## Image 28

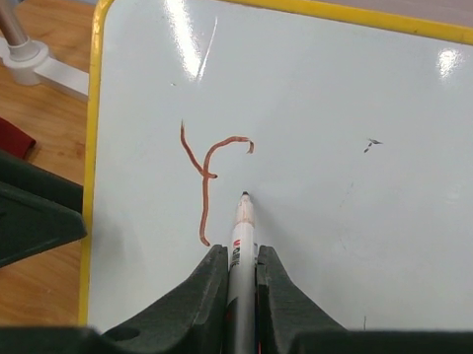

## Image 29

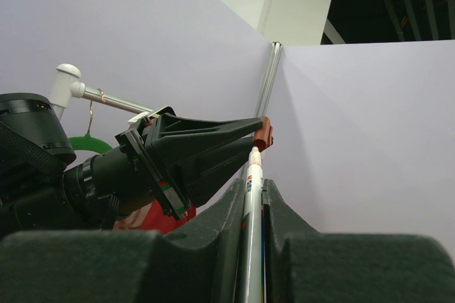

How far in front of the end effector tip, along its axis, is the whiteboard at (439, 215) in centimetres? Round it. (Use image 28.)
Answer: Roughly 3 cm ahead of the tips.
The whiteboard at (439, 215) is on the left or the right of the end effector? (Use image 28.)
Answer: Looks like right.
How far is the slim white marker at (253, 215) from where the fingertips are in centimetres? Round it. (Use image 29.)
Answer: Distance is 4 cm.
